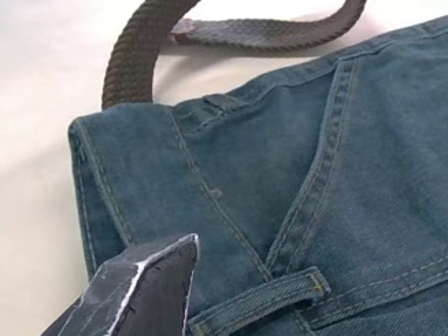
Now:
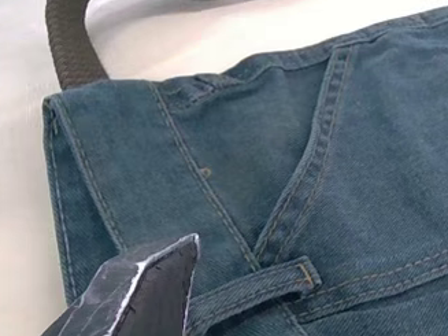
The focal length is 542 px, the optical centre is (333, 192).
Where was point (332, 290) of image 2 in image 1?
[340, 296]
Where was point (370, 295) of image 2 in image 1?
[377, 300]
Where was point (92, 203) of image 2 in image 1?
[114, 219]
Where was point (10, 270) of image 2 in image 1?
[38, 284]
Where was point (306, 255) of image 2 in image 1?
[315, 265]
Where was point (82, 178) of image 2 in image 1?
[102, 196]
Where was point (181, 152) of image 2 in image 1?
[193, 174]
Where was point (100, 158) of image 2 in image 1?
[120, 175]
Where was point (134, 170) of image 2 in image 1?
[152, 186]
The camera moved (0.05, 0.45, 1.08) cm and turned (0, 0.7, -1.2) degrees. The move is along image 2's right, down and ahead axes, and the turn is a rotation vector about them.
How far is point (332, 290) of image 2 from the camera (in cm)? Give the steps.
Match in image 1: (340, 296)
Lens distortion: small
Without the rotation = (340, 296) rotated by (0, -0.7, 1.2) degrees = (331, 296)
Disparity in y = 296 - 290 = 6 px, too small to triangulate
Depth: about 19.5 cm
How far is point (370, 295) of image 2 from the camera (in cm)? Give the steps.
Match in image 1: (377, 300)
Lens distortion: small
Without the rotation = (377, 300) rotated by (0, -0.7, 1.2) degrees = (368, 301)
Disparity in y = 301 - 295 = 6 px, too small to triangulate
Depth: about 19.6 cm
